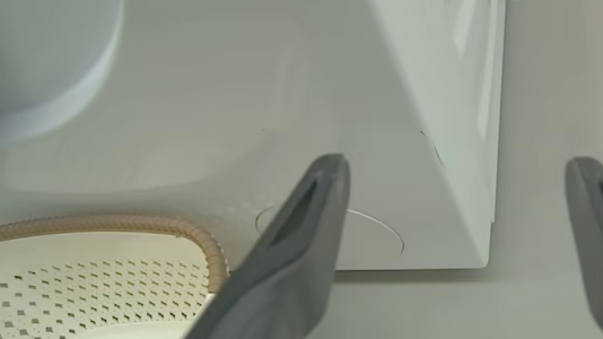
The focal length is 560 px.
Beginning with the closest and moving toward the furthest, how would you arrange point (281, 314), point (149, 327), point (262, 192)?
1. point (281, 314)
2. point (262, 192)
3. point (149, 327)

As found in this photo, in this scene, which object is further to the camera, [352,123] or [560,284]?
[560,284]

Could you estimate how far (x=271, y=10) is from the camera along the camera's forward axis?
0.874ft

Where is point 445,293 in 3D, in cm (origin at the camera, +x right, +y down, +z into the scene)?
(12.2, 10.8, 46.6)

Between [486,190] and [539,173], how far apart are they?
96mm

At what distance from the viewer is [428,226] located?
1.295ft

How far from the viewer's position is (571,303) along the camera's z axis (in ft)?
1.35

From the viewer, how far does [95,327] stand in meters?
0.58

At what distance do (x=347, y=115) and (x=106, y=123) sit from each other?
15.1cm

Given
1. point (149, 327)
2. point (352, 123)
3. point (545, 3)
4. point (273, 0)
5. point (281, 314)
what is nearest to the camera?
point (281, 314)

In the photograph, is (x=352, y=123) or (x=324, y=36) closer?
(x=324, y=36)

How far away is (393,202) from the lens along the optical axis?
0.38 m

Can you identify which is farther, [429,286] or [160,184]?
[429,286]

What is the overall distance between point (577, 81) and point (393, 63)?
0.38 m

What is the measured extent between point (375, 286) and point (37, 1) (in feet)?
1.08

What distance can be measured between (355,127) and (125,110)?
135 mm

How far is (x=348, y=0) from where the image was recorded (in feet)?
0.82

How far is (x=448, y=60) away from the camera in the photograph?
35.5 centimetres

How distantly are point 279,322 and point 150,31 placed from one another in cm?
24.1

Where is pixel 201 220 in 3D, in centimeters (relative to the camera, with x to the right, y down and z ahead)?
(-7.5, 4.0, 45.4)

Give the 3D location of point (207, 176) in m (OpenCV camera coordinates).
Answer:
(-0.062, 0.005, 0.397)

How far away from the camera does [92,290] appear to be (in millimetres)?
547

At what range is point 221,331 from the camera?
76 mm
